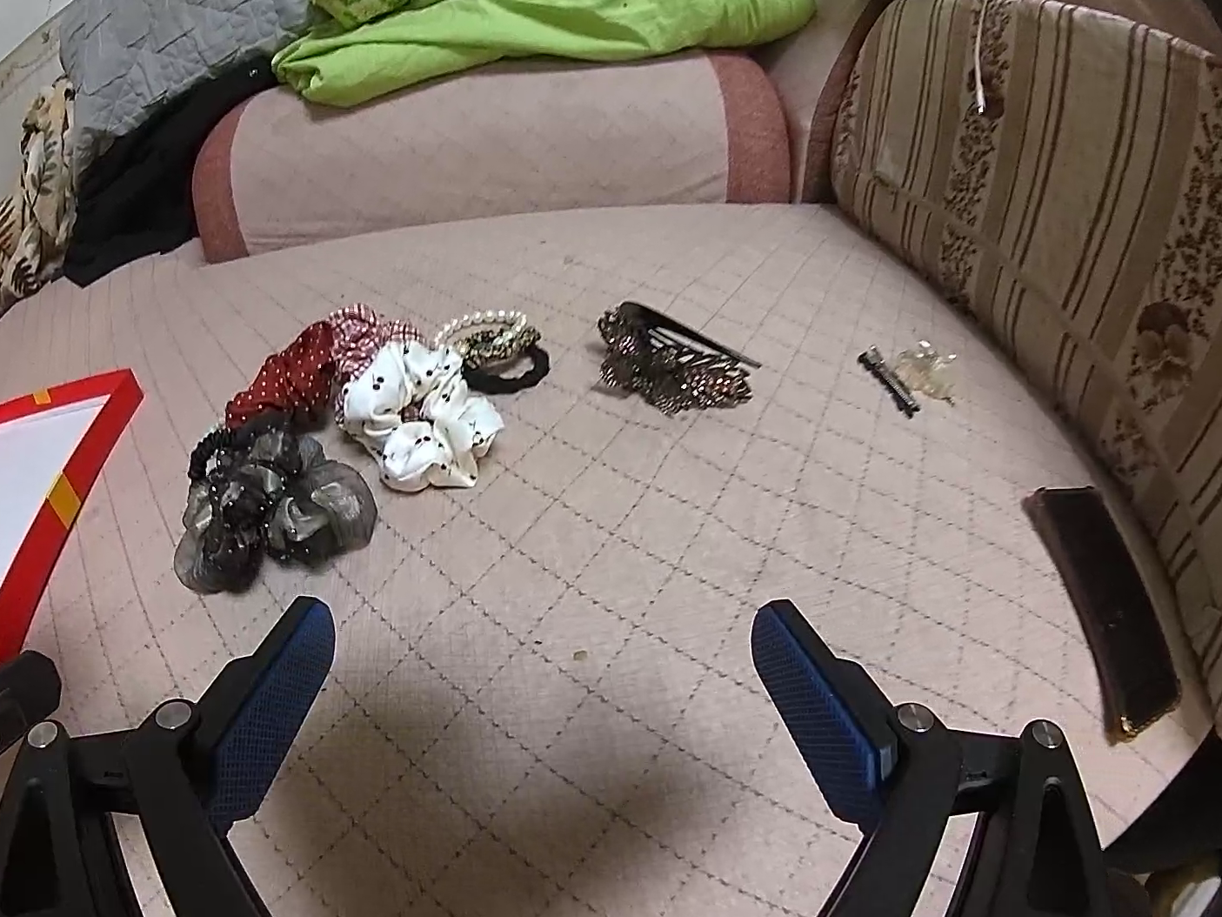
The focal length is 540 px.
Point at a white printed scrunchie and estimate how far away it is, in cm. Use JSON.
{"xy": [424, 452], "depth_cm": 24.8}
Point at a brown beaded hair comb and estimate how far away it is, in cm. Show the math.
Position in the image: (656, 358)
Opposite edges: (653, 404), (689, 328)
Size in pixels = √((689 − 653)² + (404 − 328)²) = 84 px
True size ≈ 4.8 cm
Distance = focal length × true size ÷ size in pixels = 540 × 4.8 ÷ 84 = 30.9 cm
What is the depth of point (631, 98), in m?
0.52
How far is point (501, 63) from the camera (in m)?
0.51
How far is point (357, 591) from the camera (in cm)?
22.7
